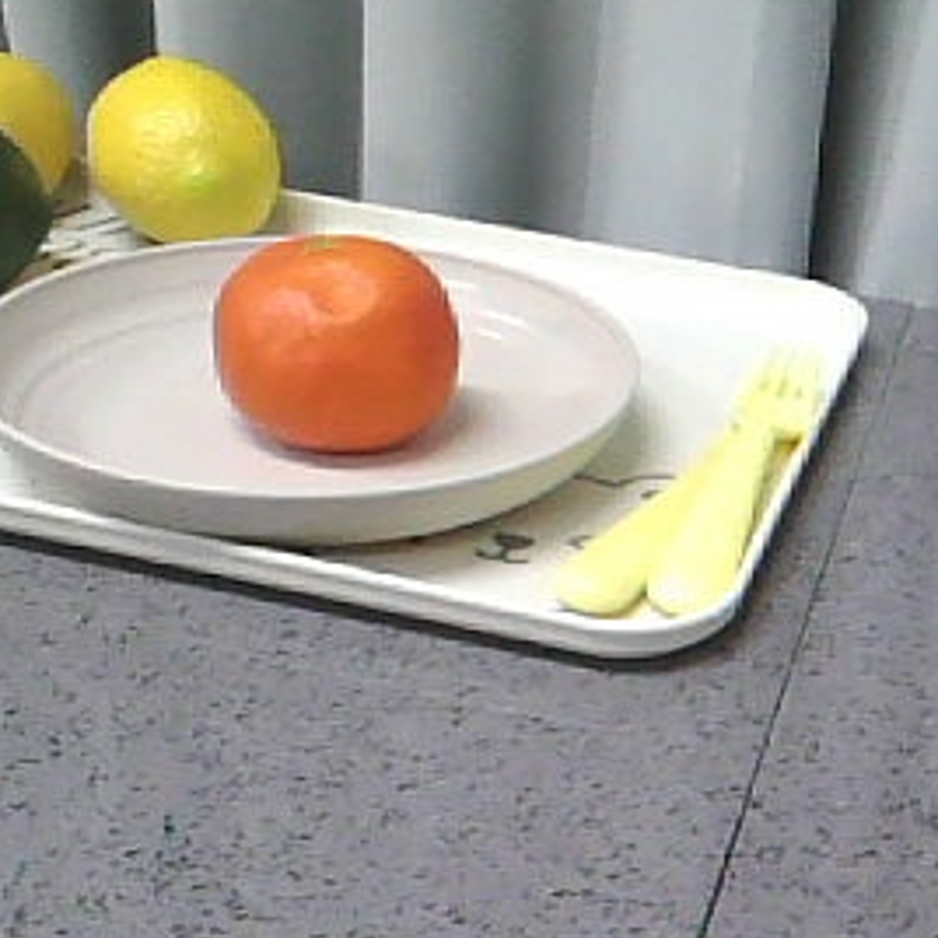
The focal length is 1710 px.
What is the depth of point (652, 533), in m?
0.470
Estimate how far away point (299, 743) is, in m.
0.391
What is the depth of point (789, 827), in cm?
37.8
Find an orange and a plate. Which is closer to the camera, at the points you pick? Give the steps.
Orange: at (337, 327), depth: about 48.0 cm
Plate: at (89, 372), depth: about 54.5 cm
Comparison: 48.0 < 54.5
Answer: orange
